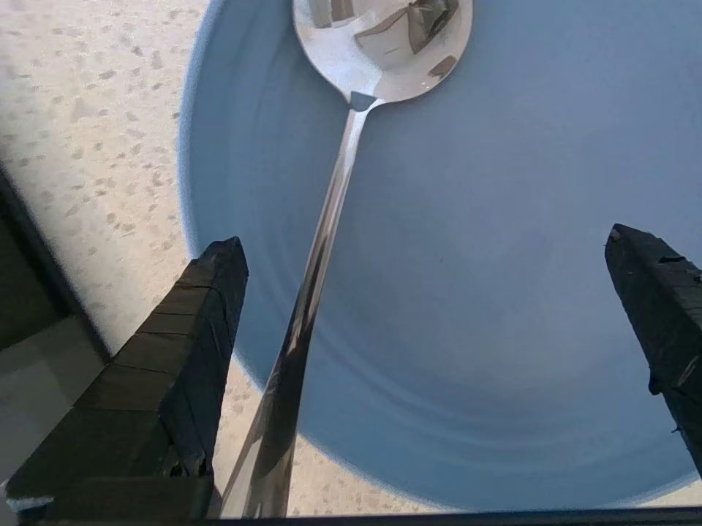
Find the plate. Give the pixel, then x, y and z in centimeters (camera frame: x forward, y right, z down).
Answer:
(540, 256), at (15.9, 6.6, -0.2)

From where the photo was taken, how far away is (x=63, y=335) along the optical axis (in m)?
0.161

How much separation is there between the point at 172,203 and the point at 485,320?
0.371ft

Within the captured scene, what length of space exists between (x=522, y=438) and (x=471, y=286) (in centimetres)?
5.5

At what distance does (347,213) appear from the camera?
15.7cm

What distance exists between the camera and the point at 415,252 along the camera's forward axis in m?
0.160

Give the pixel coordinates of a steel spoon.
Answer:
[343,183]

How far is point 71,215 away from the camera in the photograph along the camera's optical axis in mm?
160

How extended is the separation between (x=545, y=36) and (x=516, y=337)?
0.100 metres

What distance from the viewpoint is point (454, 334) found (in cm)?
16.3

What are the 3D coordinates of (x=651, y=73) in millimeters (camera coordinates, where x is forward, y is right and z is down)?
(141, 95, -60)

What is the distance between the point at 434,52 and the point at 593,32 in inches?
2.08

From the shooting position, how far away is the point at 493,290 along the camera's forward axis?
0.528ft

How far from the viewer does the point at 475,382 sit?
0.162 meters

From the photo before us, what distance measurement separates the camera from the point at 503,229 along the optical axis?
0.158 metres

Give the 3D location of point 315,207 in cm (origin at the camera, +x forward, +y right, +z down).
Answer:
(15.5, -1.1, -1.8)
